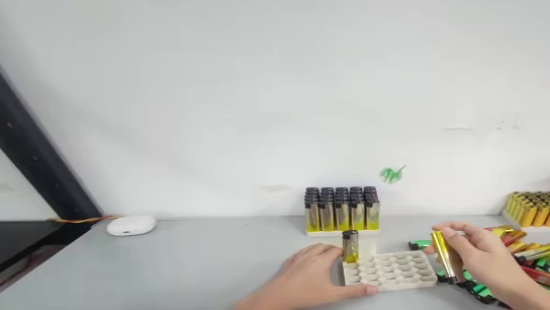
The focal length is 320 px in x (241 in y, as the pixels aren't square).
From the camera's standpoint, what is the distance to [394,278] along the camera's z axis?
35.8 cm

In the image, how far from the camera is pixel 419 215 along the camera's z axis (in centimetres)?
54.2

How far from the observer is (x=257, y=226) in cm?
56.6

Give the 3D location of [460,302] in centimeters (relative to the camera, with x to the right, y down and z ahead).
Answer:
(20.7, 22.3, 30.0)

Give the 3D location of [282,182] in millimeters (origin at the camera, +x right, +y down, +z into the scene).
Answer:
(12, 57, 546)

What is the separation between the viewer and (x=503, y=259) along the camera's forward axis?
24.9 centimetres

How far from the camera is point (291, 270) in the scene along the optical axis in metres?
0.356

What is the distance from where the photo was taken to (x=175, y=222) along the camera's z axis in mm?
613

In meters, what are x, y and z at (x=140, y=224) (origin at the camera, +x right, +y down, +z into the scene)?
(-0.201, 0.148, 0.575)

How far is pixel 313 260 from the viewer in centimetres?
36.2

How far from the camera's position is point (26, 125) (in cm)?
60.3

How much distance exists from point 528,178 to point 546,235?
0.436 ft

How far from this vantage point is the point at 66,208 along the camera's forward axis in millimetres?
636

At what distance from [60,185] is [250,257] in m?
0.322
